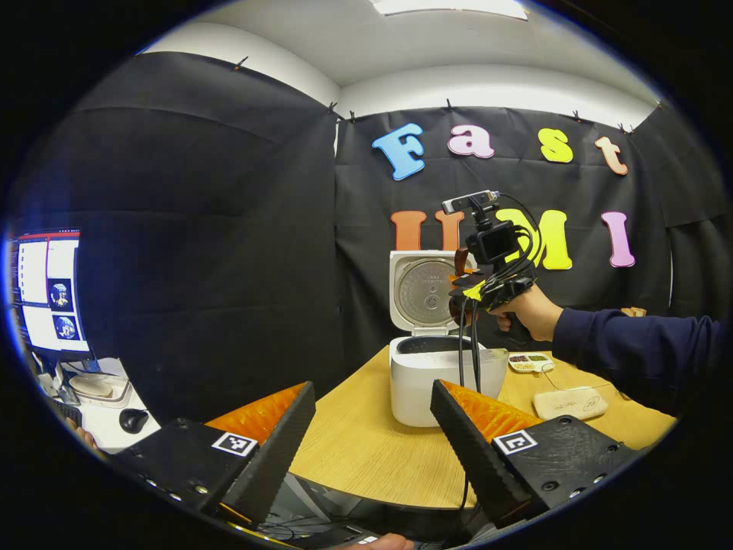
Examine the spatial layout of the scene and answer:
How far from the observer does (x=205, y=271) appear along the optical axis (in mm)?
610

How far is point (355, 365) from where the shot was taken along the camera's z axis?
1025mm

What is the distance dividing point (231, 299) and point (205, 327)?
13.3cm

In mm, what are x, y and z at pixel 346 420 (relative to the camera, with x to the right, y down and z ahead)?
(-46, 330, 408)

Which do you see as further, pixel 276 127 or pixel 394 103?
pixel 394 103

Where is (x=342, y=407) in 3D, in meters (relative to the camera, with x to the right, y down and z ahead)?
(-0.057, 0.329, 0.461)

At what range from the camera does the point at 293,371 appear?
0.818 meters

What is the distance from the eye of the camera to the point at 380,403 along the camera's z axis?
47.4cm

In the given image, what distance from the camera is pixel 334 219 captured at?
1.038 m

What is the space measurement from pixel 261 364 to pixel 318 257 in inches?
19.90

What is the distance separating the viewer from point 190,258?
1.878 feet

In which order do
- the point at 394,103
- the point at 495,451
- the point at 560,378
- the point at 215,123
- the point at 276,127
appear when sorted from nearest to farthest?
the point at 495,451 → the point at 560,378 → the point at 215,123 → the point at 276,127 → the point at 394,103

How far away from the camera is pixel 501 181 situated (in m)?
0.858

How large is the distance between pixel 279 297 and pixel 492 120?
4.302ft

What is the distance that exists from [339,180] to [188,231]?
28.31 inches

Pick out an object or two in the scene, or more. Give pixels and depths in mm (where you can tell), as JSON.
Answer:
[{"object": "monitor", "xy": [46, 290]}, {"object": "flat beige pouch", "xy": [570, 402]}, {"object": "mouse", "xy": [134, 418]}, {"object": "navy sleeve", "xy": [634, 344]}, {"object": "small divided dish", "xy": [531, 361], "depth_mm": 574}, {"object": "white rice cooker", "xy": [427, 378], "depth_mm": 337}]

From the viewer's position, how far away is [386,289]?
975 mm

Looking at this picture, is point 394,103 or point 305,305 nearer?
point 305,305
